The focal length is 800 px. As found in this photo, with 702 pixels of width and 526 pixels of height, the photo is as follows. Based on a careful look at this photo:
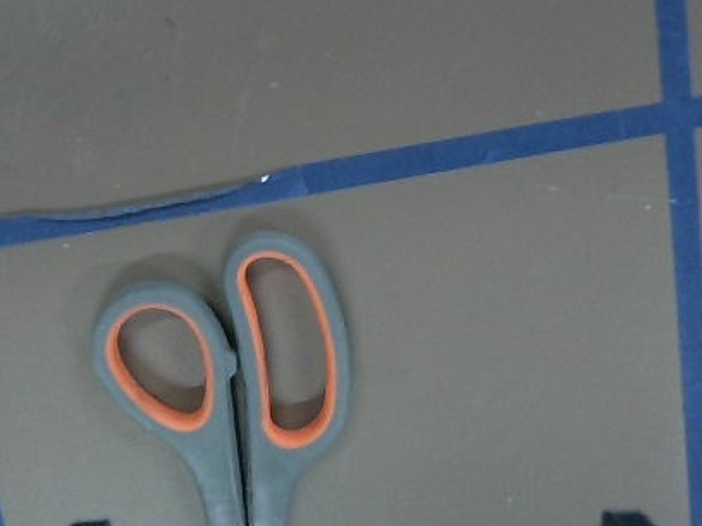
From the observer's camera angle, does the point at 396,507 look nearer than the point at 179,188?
No

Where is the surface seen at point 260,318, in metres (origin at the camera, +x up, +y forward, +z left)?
(-0.018, 0.250, 0.028)

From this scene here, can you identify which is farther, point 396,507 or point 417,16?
point 396,507

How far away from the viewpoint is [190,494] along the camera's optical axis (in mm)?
259

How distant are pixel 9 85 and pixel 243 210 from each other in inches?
3.05

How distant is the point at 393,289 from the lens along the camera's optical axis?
255mm

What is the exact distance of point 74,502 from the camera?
0.25 metres

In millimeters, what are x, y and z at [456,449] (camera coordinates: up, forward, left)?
(-62, 270, -35)

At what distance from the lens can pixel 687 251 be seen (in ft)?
0.88

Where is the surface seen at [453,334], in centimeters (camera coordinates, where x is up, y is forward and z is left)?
(-2.3, 26.1, -3.3)

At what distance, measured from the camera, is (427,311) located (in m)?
0.26

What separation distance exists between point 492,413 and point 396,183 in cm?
8.4

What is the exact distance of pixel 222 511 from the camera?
25.5 centimetres

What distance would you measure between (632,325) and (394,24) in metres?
0.12

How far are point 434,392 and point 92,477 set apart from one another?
11.4 cm

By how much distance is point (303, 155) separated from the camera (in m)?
0.24

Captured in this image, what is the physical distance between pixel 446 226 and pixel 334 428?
73mm

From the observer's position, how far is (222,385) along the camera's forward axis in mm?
246

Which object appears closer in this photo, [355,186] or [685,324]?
[355,186]

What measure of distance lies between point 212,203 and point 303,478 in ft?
0.31

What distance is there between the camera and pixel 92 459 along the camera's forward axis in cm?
25.2
